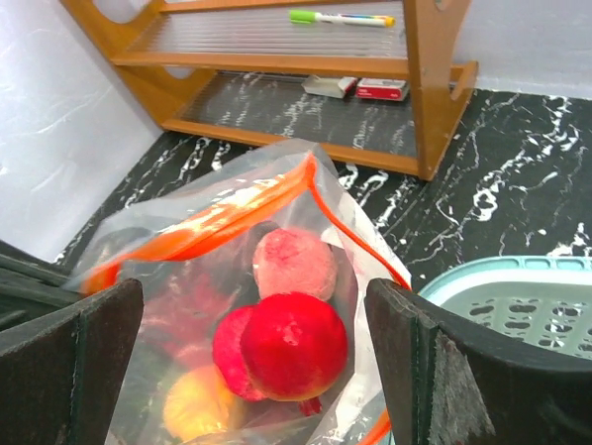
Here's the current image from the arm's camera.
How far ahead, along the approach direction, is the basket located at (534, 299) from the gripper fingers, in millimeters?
30 mm
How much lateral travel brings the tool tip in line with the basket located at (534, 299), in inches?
Right by 6.1 in
